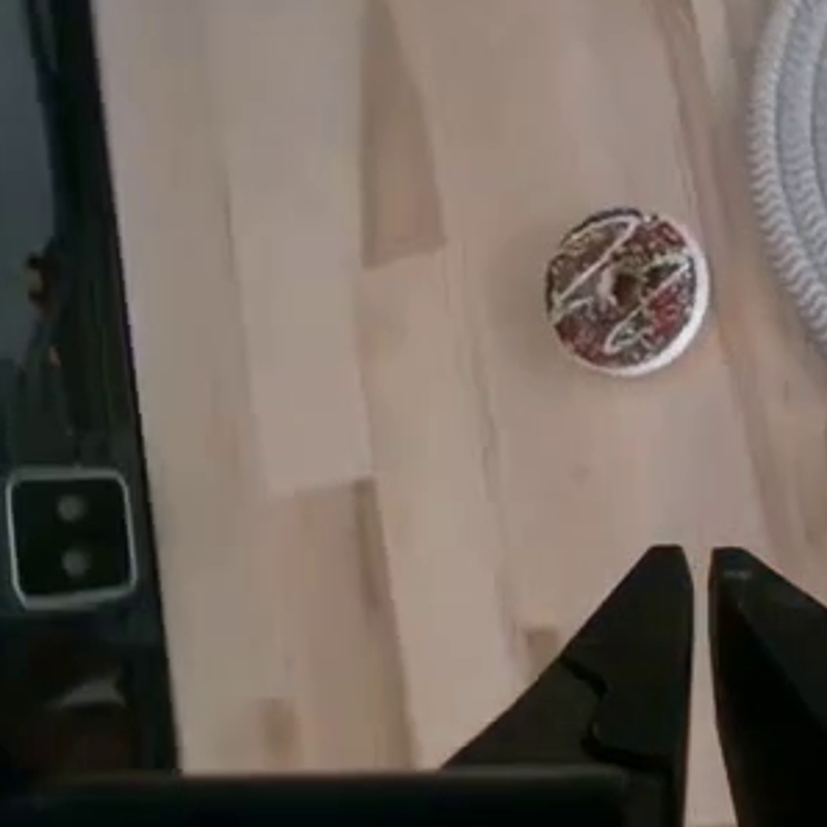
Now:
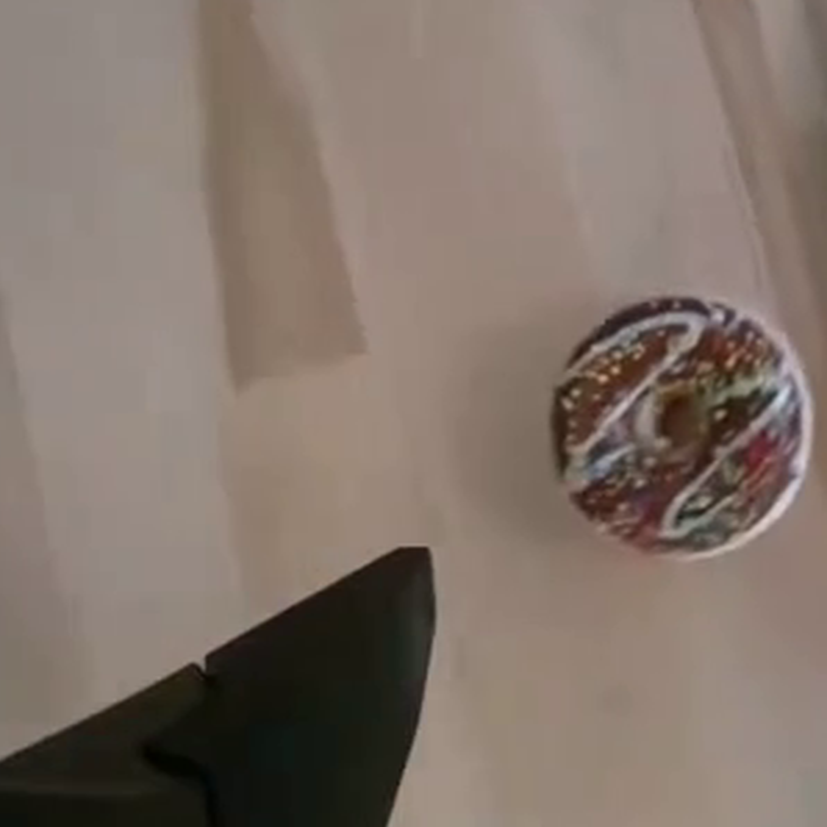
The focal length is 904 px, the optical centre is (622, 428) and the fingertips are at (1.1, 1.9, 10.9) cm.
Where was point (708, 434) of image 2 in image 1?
[640, 293]
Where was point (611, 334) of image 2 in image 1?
[584, 227]
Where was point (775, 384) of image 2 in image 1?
[679, 260]
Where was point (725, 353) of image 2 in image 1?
[649, 240]
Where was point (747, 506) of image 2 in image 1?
[657, 334]
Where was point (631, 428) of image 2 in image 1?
[593, 287]
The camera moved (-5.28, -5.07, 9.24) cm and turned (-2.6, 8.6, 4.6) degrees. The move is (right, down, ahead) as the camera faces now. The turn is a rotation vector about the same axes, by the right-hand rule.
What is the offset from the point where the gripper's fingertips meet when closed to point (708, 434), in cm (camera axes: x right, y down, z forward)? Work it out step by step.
Same point in image 1: (640, 293)
Lens distortion: small
Corrected for the turn = (640, 293) rotated by (2.6, -8.6, -4.6) degrees = (491, 254)
Parallax in x = 491 - 708 = -217 px
Pixels from centre = 491 - 622 = -131 px
Depth = (focal length * move right - pixels from centre * move ahead) / parallax = (904 * (-5.28) - (-131) * 9.24) / (-217) = (-4773.12 - (-1210.44)) / (-217) = -3562.68 / (-217) = 16.4 cm
Right of the camera = (x - centre x) * depth / focal length = (708 - 622) * 16.4 / 904 = 1.6 cm
Down from the camera = (y - centre y) * depth / focal length = (434 - 428) * 16.4 / 904 = 0.1 cm
From the fingertips = (right, down, depth) - fingertips = (1.6, 0.1, 16.4) - (1.1, 1.9, 10.9) = (0.5, -1.8, 5.5) cm
Would closing now pinch that exact spot? no
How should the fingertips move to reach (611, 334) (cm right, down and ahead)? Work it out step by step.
Same point in image 1: (584, 227)
Lens distortion: small
Corrected for the turn = (584, 227) rotated by (2.6, -8.6, -4.6) degrees = (427, 188)
Parallax in x = 427 - 611 = -184 px
Pixels from centre = 427 - 622 = -195 px
Depth = (focal length * move right - pixels from centre * move ahead) / parallax = (904 * (-5.28) - (-195) * 9.24) / (-184) = (-4773.12 - (-1801.8)) / (-184) = -2971.32 / (-184) = 16.1 cm
Right of the camera = (x - centre x) * depth / focal length = (611 - 622) * 16.1 / 904 = -0.2 cm
Down from the camera = (y - centre y) * depth / focal length = (334 - 428) * 16.1 / 904 = -1.7 cm
From the fingertips = (right, down, depth) - fingertips = (-0.2, -1.7, 16.1) - (1.1, 1.9, 10.9) = (-1.3, -3.6, 5.2) cm
Would closing now pinch that exact spot? no
